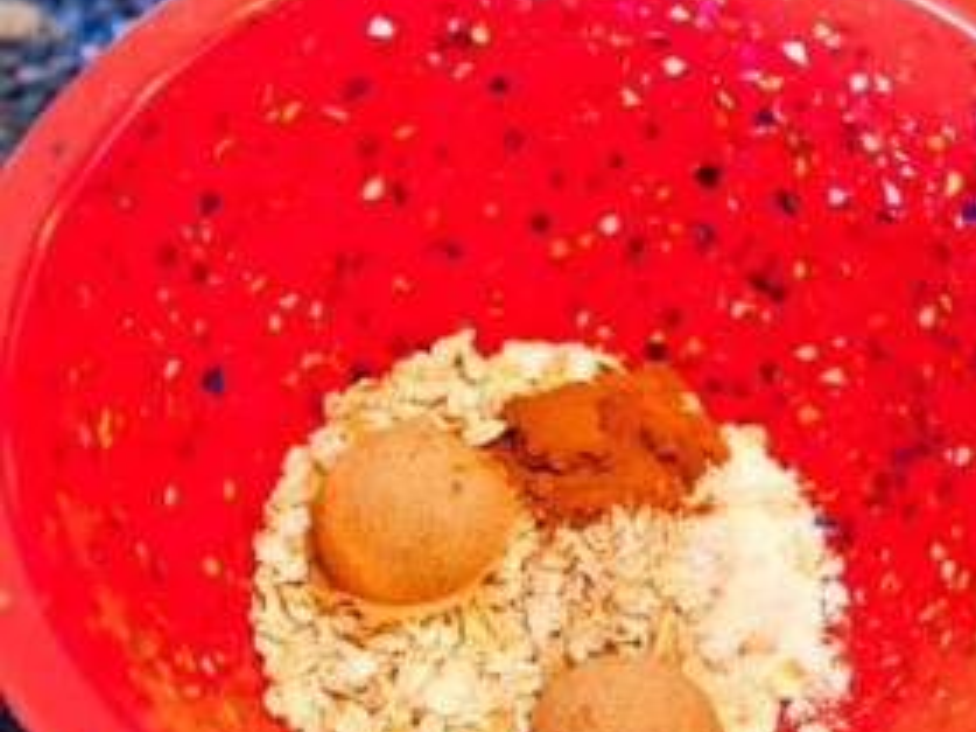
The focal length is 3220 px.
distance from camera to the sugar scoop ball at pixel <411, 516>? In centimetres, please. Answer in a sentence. It's roughly 65.1 centimetres from the lens.
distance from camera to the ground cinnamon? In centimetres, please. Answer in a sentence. It's roughly 68.5 centimetres from the lens.
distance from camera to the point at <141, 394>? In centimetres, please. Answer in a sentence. It's roughly 63.3 centimetres from the lens.
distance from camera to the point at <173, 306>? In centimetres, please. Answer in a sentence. It's roughly 64.6 centimetres from the lens.
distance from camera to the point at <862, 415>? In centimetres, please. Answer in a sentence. It's roughly 69.4 centimetres from the lens.
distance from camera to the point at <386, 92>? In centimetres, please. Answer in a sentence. It's roughly 67.0 centimetres from the lens.
